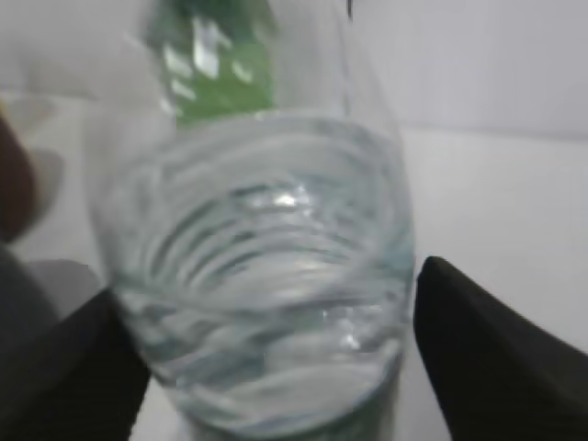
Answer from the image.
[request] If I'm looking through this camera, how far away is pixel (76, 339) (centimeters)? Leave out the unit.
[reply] 8.2
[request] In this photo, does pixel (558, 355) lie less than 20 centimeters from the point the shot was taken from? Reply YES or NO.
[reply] YES
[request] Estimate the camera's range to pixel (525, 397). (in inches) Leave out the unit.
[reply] 2.8
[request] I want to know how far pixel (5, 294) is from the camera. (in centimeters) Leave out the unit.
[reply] 14.6
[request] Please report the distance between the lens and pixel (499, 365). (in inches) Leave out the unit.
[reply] 3.1
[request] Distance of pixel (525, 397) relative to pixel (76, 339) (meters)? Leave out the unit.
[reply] 0.077
